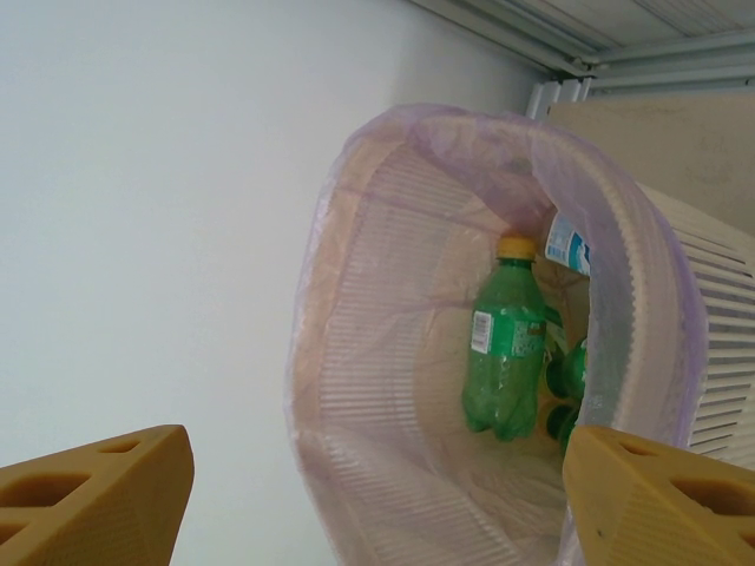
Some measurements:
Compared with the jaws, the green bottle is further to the right in the image.
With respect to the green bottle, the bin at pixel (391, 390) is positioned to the left in the frame.
